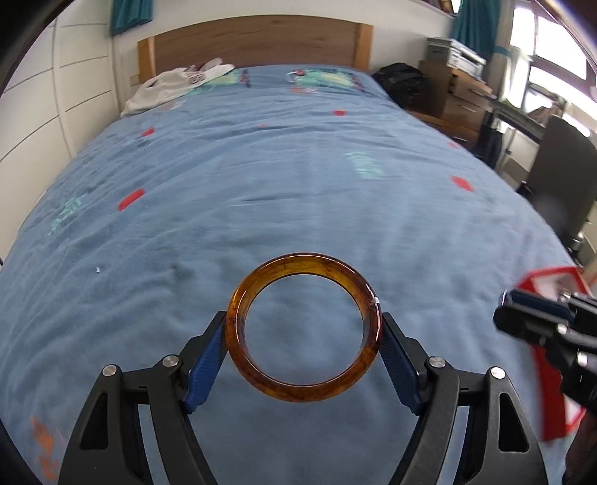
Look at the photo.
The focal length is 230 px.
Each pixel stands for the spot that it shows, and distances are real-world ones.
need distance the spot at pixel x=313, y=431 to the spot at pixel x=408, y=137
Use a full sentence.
A string stretched from the spot at pixel x=313, y=431 to the spot at pixel x=408, y=137 would measure 59.3 centimetres.
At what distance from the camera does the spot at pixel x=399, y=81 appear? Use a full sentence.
In this image, the depth of the spot at pixel x=399, y=81 is roughly 106.9 centimetres.
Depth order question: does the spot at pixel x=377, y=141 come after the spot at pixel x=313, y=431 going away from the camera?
yep
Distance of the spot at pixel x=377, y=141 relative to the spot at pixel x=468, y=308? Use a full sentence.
The distance separating the spot at pixel x=468, y=308 and the spot at pixel x=377, y=141 is roughly 37.7 centimetres.
